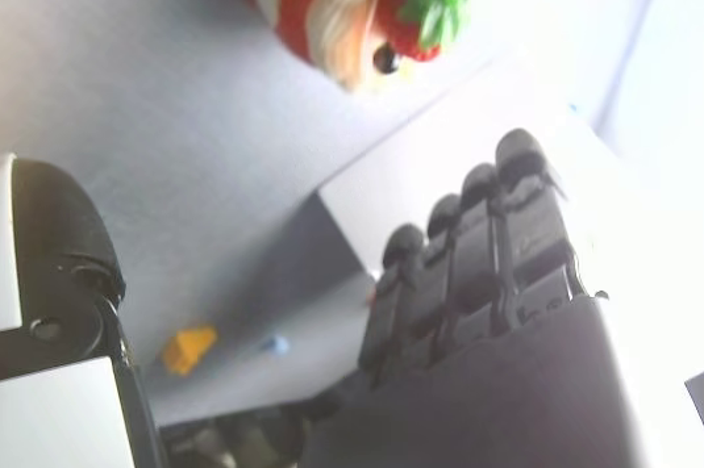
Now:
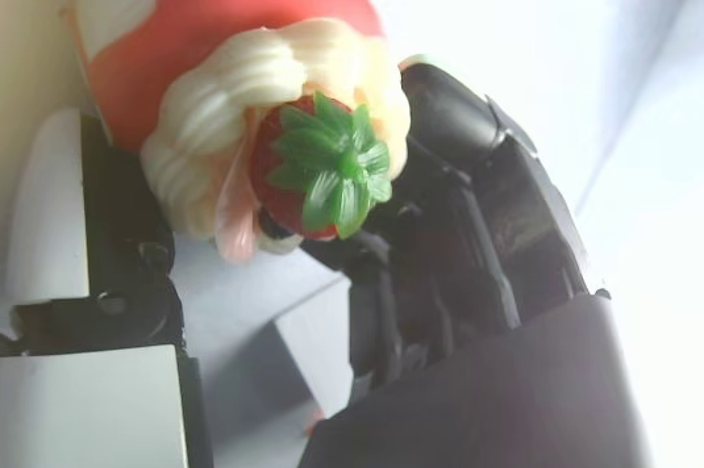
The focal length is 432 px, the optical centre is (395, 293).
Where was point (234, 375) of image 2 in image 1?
[288, 246]
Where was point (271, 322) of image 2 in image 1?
[315, 193]
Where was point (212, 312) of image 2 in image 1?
[258, 185]
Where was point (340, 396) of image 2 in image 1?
[373, 254]
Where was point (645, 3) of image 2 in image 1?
out of view
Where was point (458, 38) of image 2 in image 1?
out of view
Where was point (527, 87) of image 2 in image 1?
out of view
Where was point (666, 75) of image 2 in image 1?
out of view
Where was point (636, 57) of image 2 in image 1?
out of view
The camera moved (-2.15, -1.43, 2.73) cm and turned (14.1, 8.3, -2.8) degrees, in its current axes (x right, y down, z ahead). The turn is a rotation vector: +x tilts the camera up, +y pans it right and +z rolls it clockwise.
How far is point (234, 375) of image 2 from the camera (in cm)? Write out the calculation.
Same point in image 1: (288, 246)
Lens distortion: small
With the camera's turn undone = (288, 246) rotated by (-14.1, -8.3, 2.8) degrees = (218, 346)
Parallax in y = 346 - 375 = -29 px
Pixels from centre = 346 - 293 = 53 px
Depth = (focal length * move down - pixels from centre * move ahead) / parallax = (432 * (-1.43) - 53 * 2.73) / (-29) = (-617.76 - 144.69) / (-29) = -762.45 / (-29) = 26.3 cm
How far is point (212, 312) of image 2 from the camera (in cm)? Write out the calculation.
Same point in image 1: (258, 185)
Lens distortion: small
With the camera's turn undone = (258, 185) rotated by (-14.1, -8.3, 2.8) degrees = (194, 282)
Parallax in y = 282 - 312 = -30 px
Pixels from centre = 282 - 293 = -11 px
Depth = (focal length * move down - pixels from centre * move ahead) / parallax = (432 * (-1.43) - (-11) * 2.73) / (-30) = (-617.76 - (-30.03)) / (-30) = -587.73 / (-30) = 19.6 cm
